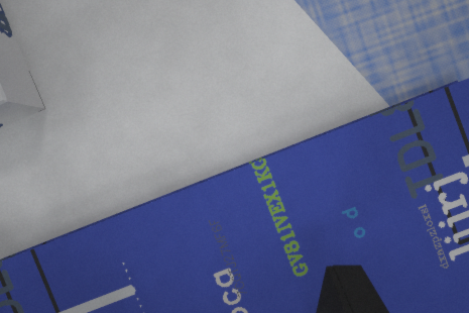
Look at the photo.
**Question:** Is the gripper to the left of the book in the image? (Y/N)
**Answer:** Y.

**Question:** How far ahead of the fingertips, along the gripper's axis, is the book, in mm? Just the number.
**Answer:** 19

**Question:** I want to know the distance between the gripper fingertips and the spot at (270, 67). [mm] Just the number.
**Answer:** 91

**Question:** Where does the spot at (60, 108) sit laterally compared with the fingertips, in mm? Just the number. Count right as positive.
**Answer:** -38

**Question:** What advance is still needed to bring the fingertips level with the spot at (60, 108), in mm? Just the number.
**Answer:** 56

